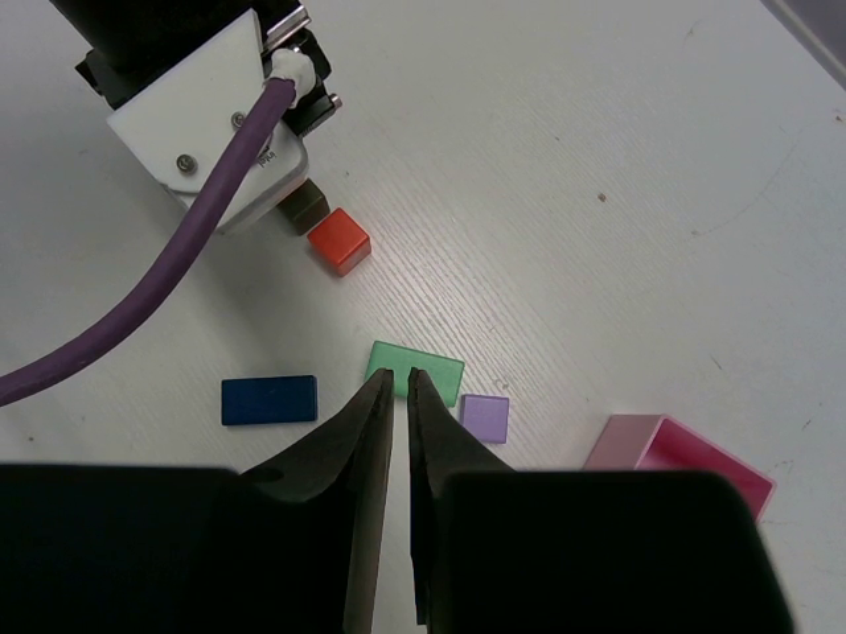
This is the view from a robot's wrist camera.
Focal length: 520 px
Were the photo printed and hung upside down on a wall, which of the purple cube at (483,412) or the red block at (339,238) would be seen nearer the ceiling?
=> the purple cube
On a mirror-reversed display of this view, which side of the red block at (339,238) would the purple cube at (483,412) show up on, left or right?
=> left
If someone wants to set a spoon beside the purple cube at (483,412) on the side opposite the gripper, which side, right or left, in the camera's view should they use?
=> right
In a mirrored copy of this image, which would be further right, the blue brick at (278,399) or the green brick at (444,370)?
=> the blue brick
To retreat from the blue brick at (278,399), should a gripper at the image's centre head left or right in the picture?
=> right
